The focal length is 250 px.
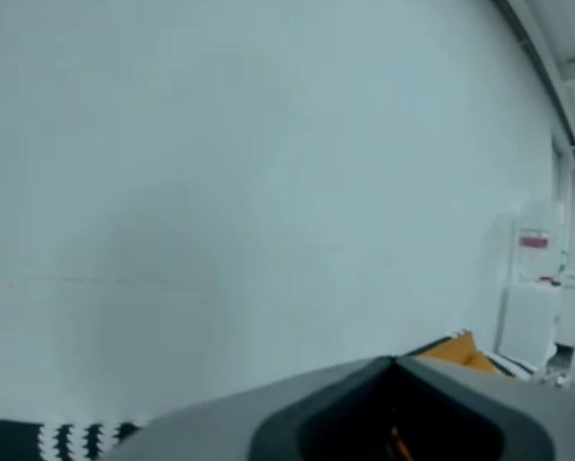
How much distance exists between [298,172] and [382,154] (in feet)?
1.069

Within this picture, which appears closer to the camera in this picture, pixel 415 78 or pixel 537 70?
pixel 415 78

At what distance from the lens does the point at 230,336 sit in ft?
1.919

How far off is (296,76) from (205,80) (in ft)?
0.779

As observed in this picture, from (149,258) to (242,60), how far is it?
1.590 feet

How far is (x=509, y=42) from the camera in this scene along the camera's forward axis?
48.14 inches

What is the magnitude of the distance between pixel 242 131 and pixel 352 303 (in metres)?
0.569

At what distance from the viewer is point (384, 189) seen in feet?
2.572

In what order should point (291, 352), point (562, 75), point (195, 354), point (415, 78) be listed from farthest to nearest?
point (562, 75) > point (415, 78) > point (291, 352) > point (195, 354)

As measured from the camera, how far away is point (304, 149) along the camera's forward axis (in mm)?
659

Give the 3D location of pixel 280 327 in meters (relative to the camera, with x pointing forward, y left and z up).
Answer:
(0.641, 0.028, -0.251)

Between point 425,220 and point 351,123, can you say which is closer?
point 351,123

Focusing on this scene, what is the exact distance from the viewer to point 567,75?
1299mm

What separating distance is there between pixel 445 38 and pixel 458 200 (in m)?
0.853

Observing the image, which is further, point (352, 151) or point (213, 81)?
point (352, 151)

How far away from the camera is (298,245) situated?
663 millimetres

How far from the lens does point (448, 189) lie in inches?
36.38

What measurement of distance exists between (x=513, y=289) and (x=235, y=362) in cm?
164.9

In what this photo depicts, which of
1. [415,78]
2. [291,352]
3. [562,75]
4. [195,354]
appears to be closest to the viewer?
[195,354]

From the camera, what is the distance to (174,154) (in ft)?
1.728

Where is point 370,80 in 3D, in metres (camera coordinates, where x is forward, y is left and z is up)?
(0.741, -0.248, 0.515)

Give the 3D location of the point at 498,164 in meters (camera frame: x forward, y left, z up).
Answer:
(1.106, -1.219, 0.428)

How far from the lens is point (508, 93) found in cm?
116.6
